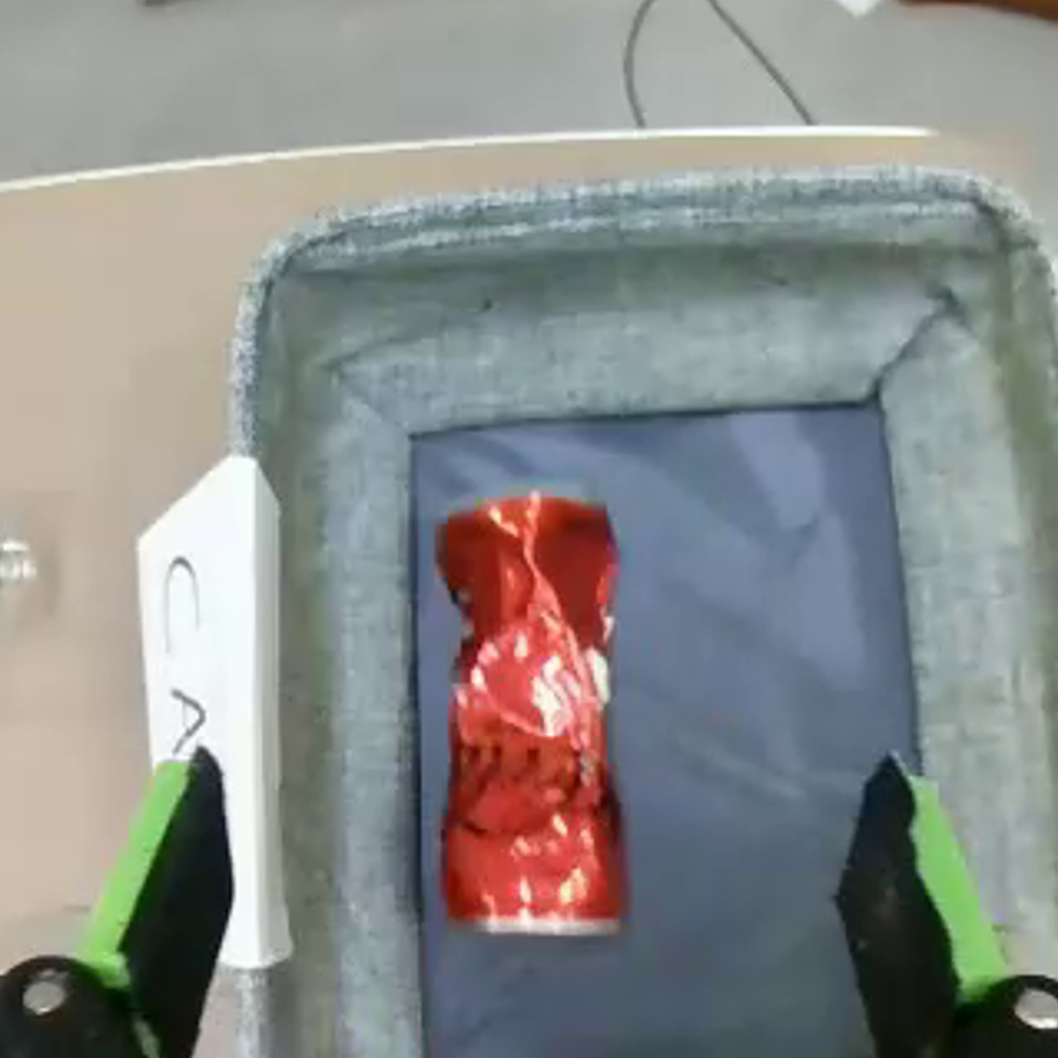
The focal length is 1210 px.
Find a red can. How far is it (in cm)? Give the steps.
Location: (532, 698)
Edges: (530, 495), (534, 920)
Apparent size = sqrt((534 - 530)^2 + (920 - 495)^2) = 425 px
Physical size ≈ 11.8 cm
Distance = focal length * physical size / apparent size = 1210 * 11.8 / 425 = 33.6 cm
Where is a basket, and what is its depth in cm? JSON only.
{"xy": [645, 247], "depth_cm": 33.3}
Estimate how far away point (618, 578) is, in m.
0.38
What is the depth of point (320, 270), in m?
0.33
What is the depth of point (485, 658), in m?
0.33
